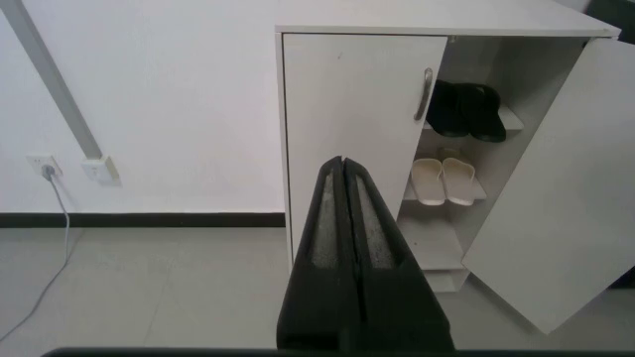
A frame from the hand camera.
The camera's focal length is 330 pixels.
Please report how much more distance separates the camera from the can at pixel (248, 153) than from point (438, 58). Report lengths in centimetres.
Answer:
I'd need a view that shows the can, and this one doesn't.
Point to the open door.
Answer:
(556, 218)
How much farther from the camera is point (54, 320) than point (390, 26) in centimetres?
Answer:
It's 41.0 cm deeper.
